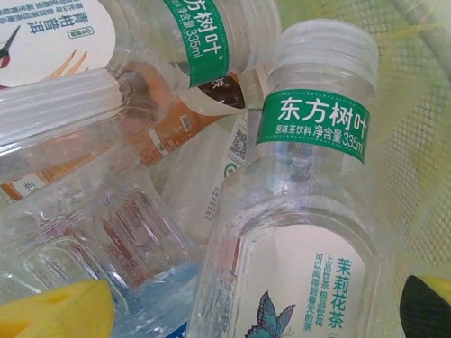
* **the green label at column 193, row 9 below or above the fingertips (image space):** above
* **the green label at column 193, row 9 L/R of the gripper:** left
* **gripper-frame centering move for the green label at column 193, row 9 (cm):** 2 to the left; 7 up
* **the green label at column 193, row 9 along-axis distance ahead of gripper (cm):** 8
